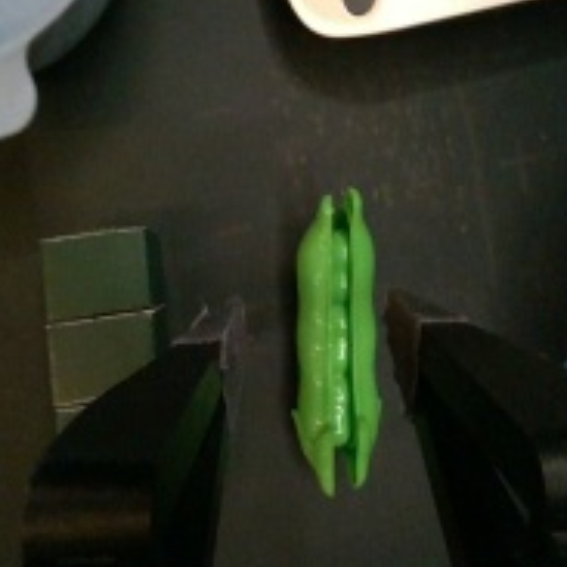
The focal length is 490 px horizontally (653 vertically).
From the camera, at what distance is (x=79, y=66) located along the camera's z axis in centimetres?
20.8

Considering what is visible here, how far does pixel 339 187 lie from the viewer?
0.220 meters

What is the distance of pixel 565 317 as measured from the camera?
23.4 centimetres

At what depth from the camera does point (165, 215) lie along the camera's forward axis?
212mm

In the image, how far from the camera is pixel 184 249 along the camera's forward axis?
0.213 m

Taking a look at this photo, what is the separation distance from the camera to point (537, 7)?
0.233m

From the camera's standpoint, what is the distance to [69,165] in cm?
20.8
